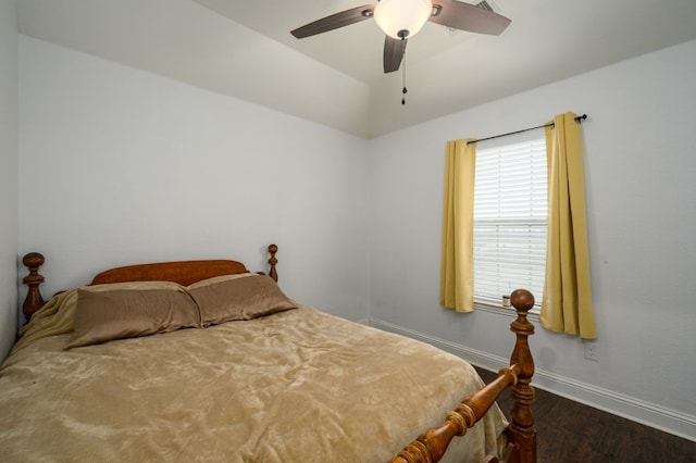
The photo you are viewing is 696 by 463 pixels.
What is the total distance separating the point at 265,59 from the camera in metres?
2.49

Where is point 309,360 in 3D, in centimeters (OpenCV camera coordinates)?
(-18, 60, 137)

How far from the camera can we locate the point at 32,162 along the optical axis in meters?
1.89

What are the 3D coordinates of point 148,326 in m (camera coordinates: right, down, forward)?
(-1.17, 0.56, 1.72)

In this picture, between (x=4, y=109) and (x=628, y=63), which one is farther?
(x=628, y=63)

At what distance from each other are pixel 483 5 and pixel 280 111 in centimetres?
196

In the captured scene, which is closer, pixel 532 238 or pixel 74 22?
pixel 74 22

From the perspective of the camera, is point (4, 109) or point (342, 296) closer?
point (4, 109)

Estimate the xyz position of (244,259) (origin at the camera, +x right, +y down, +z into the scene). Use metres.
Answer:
(-0.99, 0.27, 2.80)

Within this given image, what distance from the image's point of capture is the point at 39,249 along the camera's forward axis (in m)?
1.92

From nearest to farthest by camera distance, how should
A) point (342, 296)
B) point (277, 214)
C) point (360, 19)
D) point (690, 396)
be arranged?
point (360, 19) < point (690, 396) < point (277, 214) < point (342, 296)

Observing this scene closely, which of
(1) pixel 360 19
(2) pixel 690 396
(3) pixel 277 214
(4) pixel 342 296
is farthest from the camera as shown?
(4) pixel 342 296

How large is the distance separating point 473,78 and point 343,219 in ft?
6.44

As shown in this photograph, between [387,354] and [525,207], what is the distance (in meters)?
1.98

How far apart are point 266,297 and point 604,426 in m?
2.47

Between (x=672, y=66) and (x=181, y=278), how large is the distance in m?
3.78

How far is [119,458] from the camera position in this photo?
2.44ft

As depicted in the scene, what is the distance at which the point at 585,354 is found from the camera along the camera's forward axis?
86.7 inches

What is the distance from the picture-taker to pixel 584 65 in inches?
86.0

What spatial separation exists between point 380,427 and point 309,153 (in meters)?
2.86

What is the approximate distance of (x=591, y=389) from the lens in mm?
2168

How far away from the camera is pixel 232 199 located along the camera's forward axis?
2.73m

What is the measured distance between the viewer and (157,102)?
234 centimetres
